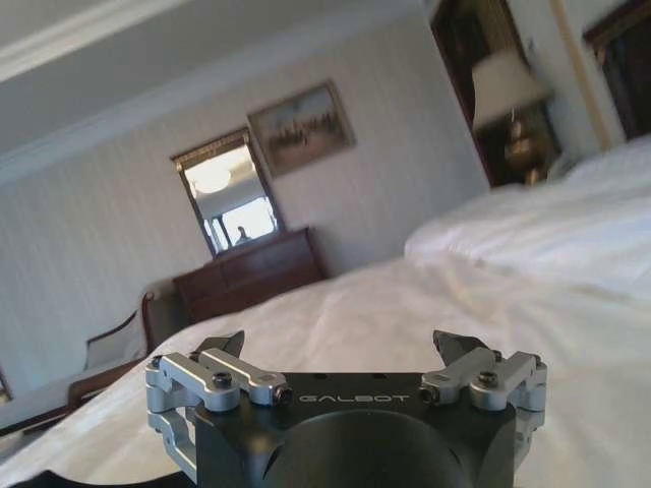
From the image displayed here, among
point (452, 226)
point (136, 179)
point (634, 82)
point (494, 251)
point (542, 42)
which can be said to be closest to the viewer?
point (494, 251)

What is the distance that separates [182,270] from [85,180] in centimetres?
118.6

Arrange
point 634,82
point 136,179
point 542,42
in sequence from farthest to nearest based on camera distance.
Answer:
1. point 136,179
2. point 542,42
3. point 634,82

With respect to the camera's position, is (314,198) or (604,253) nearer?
(604,253)

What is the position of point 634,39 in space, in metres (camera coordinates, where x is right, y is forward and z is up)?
(1.170, 1.480, 0.776)

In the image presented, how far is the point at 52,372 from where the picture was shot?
3661 mm

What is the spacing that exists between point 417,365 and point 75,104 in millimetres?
3597

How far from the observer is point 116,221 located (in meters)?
3.555

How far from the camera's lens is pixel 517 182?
3.154 meters

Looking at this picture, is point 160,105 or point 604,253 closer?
point 604,253

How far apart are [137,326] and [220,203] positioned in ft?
3.976

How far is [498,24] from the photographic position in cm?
232.0

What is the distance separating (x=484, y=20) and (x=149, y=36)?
86.40 inches

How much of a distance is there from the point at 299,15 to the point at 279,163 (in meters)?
1.174

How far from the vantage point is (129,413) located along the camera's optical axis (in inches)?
27.87

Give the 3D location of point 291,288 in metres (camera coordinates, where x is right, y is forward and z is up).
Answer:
(-0.225, 3.084, -0.319)

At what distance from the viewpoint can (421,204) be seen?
3435 millimetres

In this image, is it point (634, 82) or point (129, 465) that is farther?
point (634, 82)

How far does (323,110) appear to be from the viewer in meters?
3.421

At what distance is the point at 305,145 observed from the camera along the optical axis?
344.7cm

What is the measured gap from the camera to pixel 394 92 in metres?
3.390

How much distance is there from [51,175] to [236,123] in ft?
5.712

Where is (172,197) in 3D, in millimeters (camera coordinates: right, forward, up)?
(-1311, 3523, 436)
